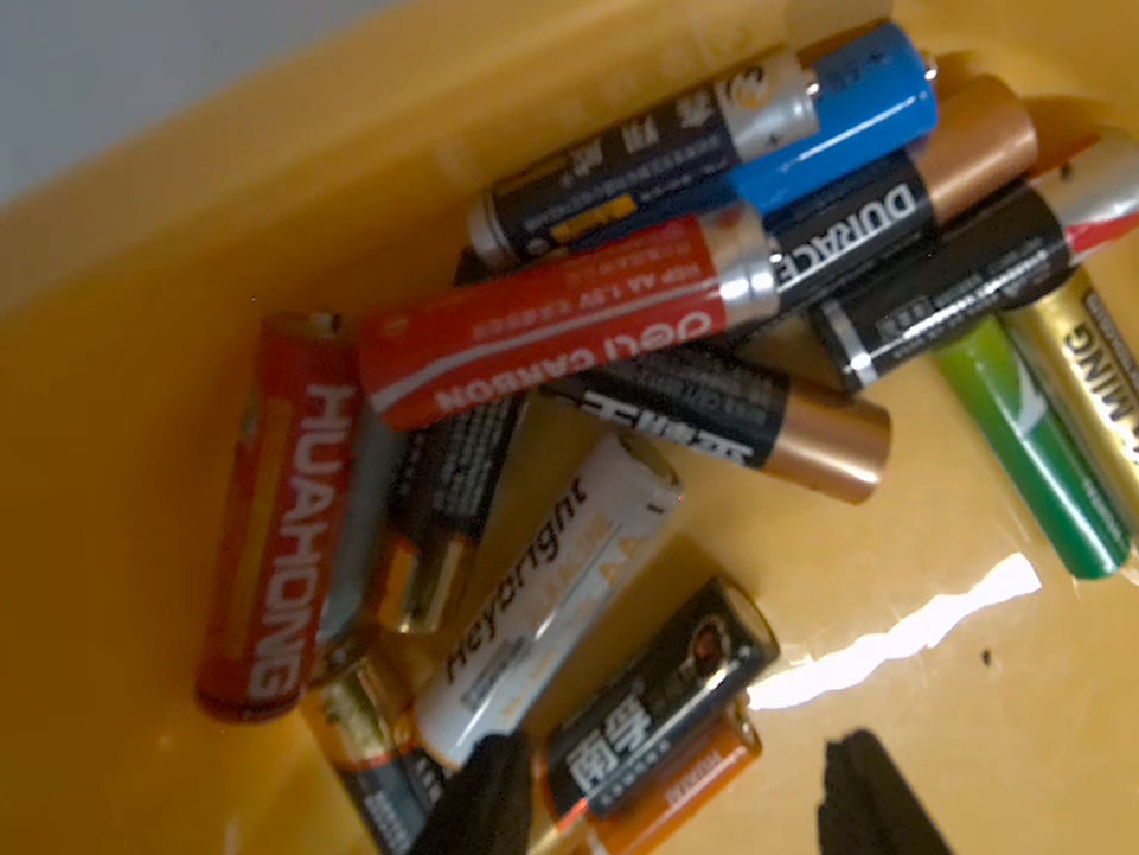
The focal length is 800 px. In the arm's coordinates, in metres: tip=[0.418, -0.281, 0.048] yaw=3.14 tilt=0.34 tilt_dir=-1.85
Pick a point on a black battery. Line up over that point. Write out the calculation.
Black battery: pixel (665, 688)
Going straight down, the gripper lands at: (673, 686)
Error right in the picture ~ -0.001 m
Error up in the picture ~ -0.001 m
Picture right, in the arm's axes = (cos(yaw), sin(yaw)) = (cos(3.14), sin(3.14)) = (-1.000, 0.002)
Picture up, in the arm's axes = (-sin(yaw), cos(yaw)) = (-0.002, -1.000)
Move = error right * picture right + error up * picture up = -0.001 * (-1.000, 0.002) + (-0.001) * (-0.002, -1.000) = (0.001, 0.001) m
Target = tip + move = (0.418, -0.281) + (0.001, 0.001) = (0.419, -0.280) m
Distance to move = sqrt(0.001**2 + 0.001**2) = 0.001 m
Already lined up (within 0.02 m)? 0.001 < 0.02, so yes
